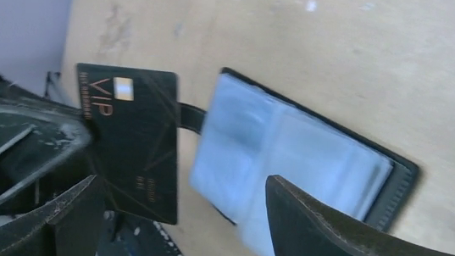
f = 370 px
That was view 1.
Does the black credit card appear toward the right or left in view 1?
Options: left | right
left

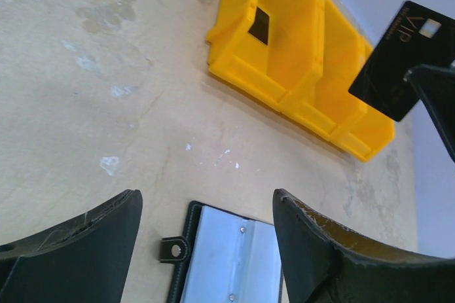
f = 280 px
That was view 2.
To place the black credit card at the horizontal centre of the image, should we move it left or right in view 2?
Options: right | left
left

